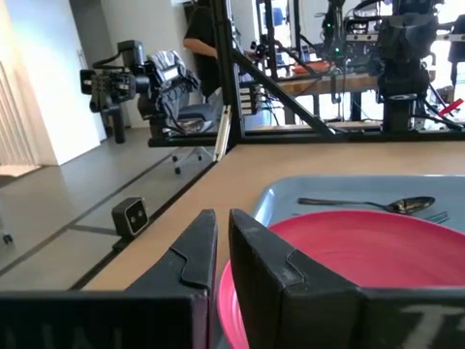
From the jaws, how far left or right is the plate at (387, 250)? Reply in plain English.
Seen from the wrist camera, the plate at (387, 250) is offset from the fingertips by 195 mm right.
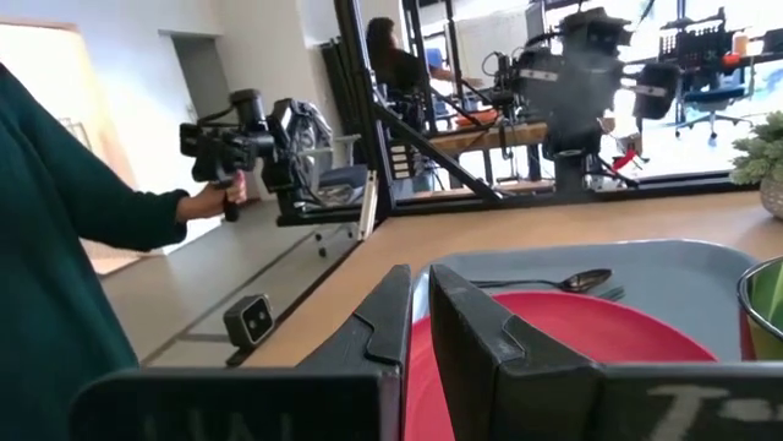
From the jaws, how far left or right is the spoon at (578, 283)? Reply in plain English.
Seen from the wrist camera, the spoon at (578, 283) is offset from the fingertips by 202 mm right.
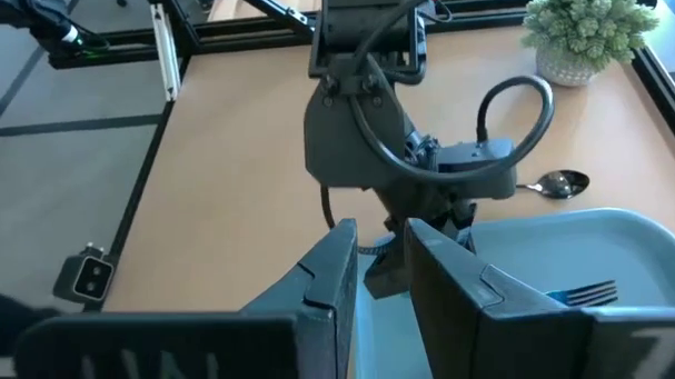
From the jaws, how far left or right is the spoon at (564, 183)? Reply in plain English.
Seen from the wrist camera, the spoon at (564, 183) is offset from the fingertips by 256 mm right.
